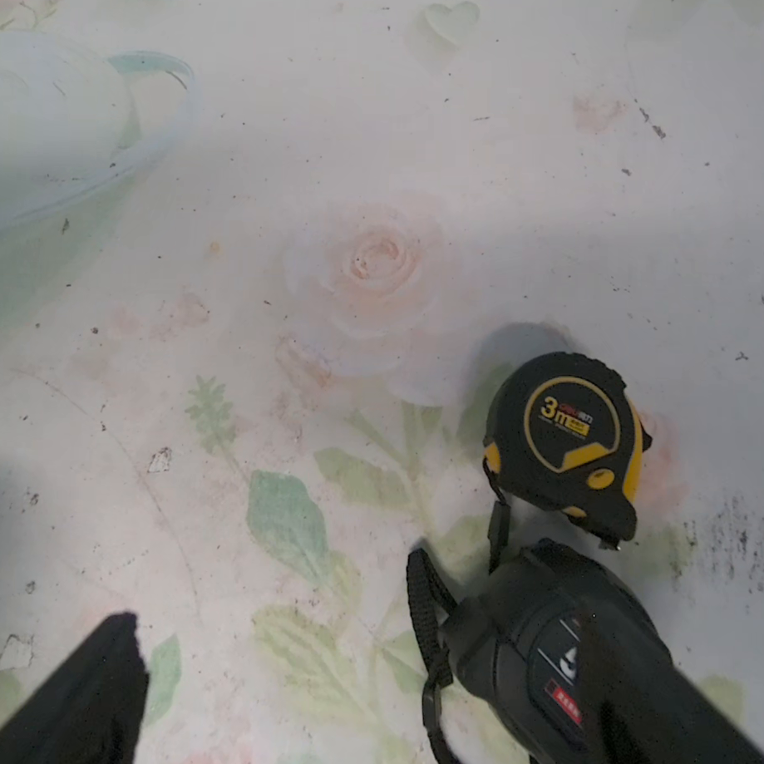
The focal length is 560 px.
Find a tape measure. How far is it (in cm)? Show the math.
Pixel: (565, 436)
Edges: (485, 453), (648, 447)
Apparent size = √((648 − 485)² + (453 − 447)²) = 163 px
True size ≈ 6.7 cm
Depth = focal length × true size ÷ apparent size = 560 × 6.7 ÷ 163 = 23.0 cm
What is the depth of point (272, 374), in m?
0.280
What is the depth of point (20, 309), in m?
0.296
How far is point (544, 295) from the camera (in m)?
0.289
